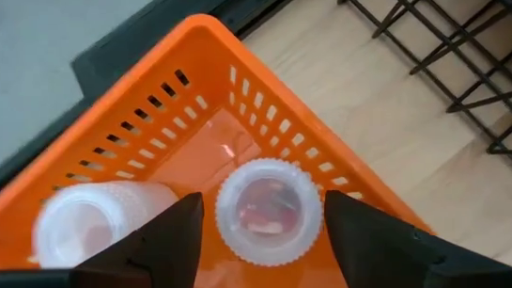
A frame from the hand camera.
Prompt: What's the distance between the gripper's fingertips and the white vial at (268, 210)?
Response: 13 millimeters

